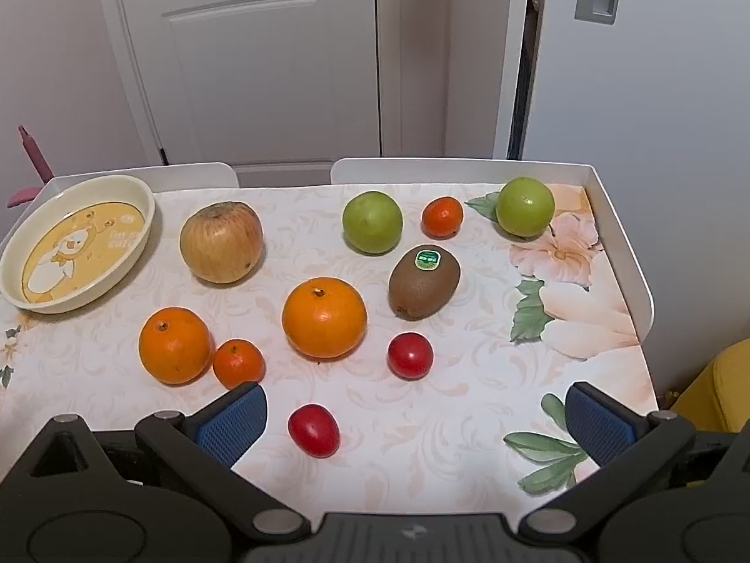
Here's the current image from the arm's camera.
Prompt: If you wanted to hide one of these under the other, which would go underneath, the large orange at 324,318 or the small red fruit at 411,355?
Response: the small red fruit

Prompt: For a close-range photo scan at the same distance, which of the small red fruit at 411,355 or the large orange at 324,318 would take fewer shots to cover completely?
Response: the small red fruit

